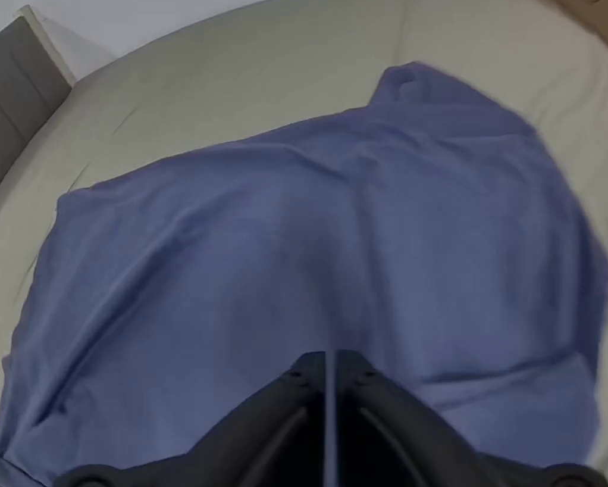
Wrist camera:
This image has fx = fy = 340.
how far the surface at (x=244, y=86) from the surface at (x=373, y=110)
I need it in centimetres.
24.7

If you measured from the camera, would the surface at (x=475, y=87) or the surface at (x=175, y=53) be closer?
surface at (x=475, y=87)

Is the surface at (x=51, y=179) more than 30 cm from where the picture was taken?
Yes

Who's farther from the camera here, the surface at (x=116, y=7) or the surface at (x=373, y=110)?
surface at (x=116, y=7)

How far apart, point to point, are the surface at (x=116, y=7) and the surface at (x=51, y=179)? I need it in centimetres.
68.0

